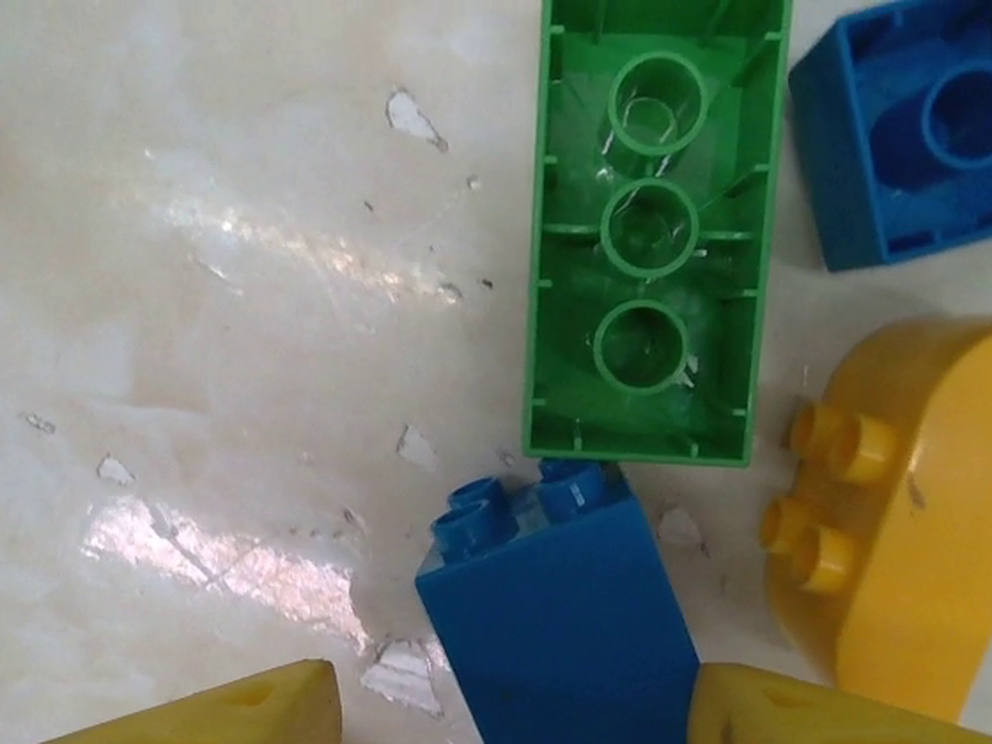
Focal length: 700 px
- If you covered the half of the photo that does show the small green plastic brick at (659, 89), which half would stay visible, left or right?
- left
- If you crop this photo from the top edge downward, is the small green plastic brick at (659, 89) the last of the two to be cut away, compared with the small blue studded plastic brick at (544, 592)?
- no
